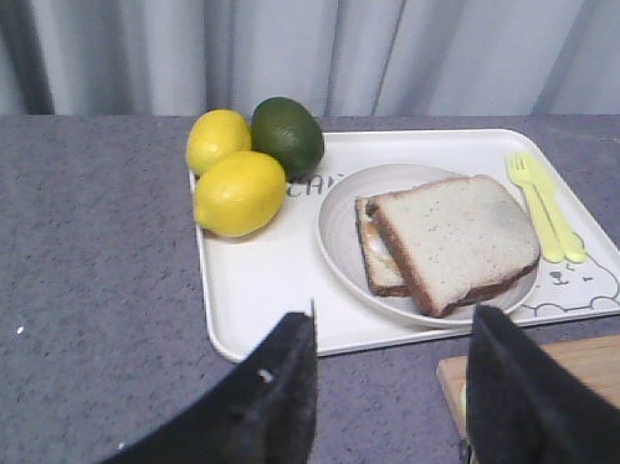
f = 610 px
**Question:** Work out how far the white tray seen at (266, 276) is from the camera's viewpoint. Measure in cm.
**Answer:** 49.2

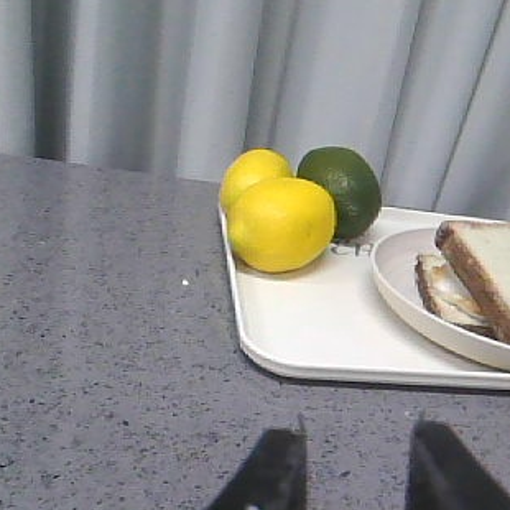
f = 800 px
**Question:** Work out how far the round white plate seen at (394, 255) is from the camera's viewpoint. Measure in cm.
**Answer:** 61.2

